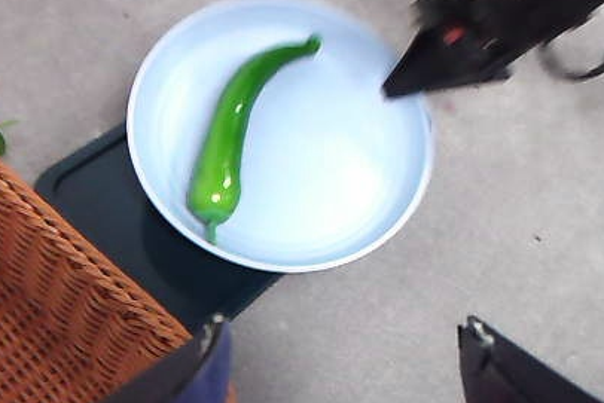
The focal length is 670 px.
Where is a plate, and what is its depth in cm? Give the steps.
Location: (338, 155)
Edges: (128, 133), (430, 133)
Span in the image = 430 - 128 = 302 px
Real span ≈ 20.2 cm
Distance from the camera = focal length · real span / span in the image = 670 · 20.2 / 302 = 44.8 cm
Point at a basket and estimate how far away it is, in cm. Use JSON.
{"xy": [3, 326], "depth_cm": 39.0}
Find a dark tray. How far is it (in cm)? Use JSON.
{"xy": [92, 188], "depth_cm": 45.7}
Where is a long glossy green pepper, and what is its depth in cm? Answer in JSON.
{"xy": [214, 182], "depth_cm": 42.8}
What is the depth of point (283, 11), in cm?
50.2
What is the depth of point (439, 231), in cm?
49.1
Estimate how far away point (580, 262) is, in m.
0.498
